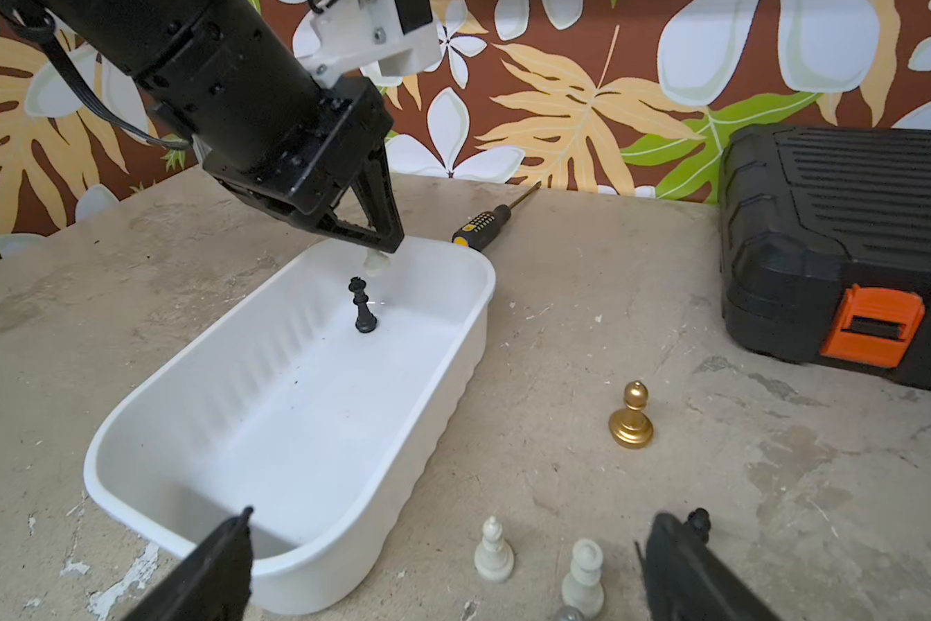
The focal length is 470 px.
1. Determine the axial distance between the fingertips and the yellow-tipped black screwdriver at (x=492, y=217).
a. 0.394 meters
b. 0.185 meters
a
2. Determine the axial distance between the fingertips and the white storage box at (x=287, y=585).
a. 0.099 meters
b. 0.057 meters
b
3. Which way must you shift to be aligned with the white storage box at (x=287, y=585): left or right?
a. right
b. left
b
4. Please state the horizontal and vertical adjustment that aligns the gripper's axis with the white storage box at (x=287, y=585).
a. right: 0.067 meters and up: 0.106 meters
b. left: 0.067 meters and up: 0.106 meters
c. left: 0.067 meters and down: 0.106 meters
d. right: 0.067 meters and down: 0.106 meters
c
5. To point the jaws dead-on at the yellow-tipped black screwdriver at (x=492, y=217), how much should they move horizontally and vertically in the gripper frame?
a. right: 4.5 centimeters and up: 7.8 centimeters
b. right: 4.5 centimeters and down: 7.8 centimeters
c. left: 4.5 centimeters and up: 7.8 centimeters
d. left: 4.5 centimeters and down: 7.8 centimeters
b
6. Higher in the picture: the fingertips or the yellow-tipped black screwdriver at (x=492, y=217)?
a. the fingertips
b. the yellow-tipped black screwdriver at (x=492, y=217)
b
